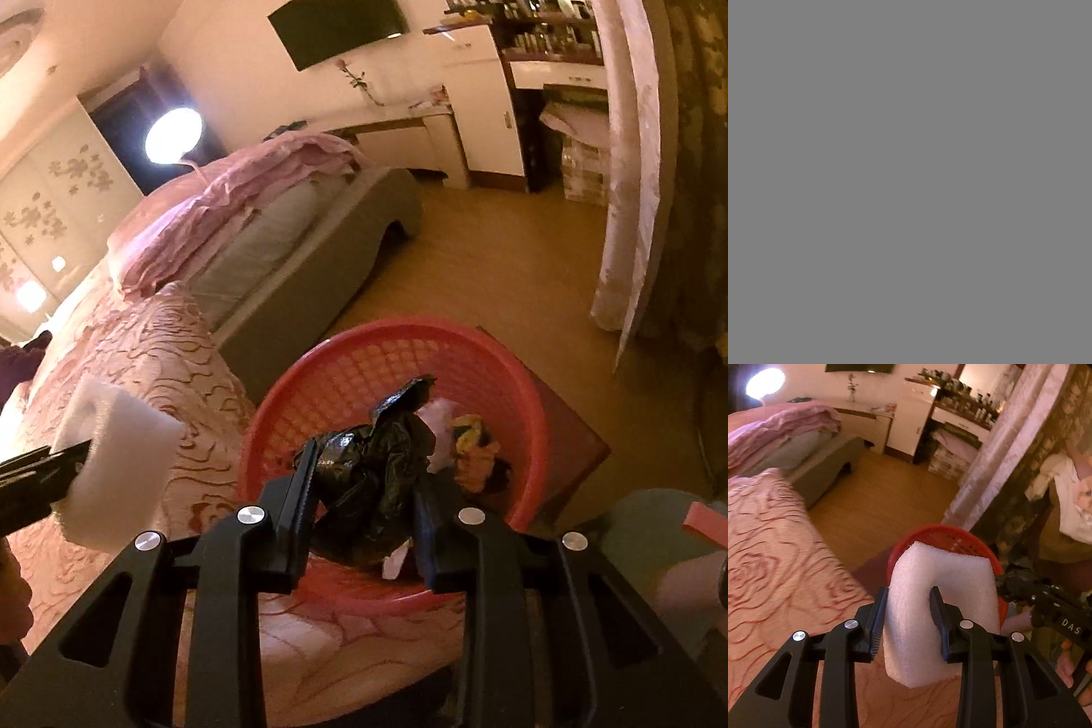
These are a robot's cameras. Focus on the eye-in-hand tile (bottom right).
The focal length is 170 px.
The estimated depth of the white foam block near (x=965, y=586) from the camera is 10.0 centimeters.
The depth of point (x=1002, y=579) is 17.4 centimeters.
Point (x=1003, y=453) appears at a camera distance of 55.3 centimeters.
Along the camera's viewing axis, point (x=1011, y=448) is 50.2 centimeters out.
Seen from the camera, point (x=979, y=429) lies at a depth of 103.3 centimeters.
